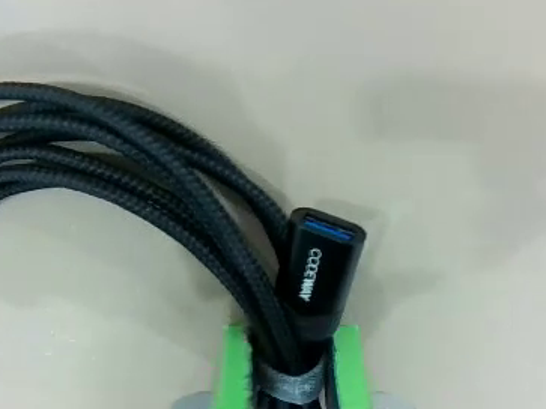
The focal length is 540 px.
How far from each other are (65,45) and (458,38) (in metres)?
0.099

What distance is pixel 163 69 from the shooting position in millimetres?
129

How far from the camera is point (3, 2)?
119mm

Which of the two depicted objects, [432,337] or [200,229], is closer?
[200,229]

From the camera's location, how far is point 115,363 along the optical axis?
0.156m

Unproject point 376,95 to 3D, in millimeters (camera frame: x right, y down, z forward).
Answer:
(26, -28, 135)

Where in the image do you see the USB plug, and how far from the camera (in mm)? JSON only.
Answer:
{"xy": [316, 275], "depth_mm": 127}

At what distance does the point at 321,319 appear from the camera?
0.131 meters

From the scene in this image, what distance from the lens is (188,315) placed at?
152mm

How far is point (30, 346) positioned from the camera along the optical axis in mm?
152

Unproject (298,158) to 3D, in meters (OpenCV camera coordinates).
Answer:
(0.007, -0.012, 0.139)

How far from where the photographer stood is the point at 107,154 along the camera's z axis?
0.432 ft

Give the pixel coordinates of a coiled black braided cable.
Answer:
(57, 238)

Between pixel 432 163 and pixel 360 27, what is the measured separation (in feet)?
0.135

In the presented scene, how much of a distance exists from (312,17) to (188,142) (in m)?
0.043

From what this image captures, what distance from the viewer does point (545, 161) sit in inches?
5.71
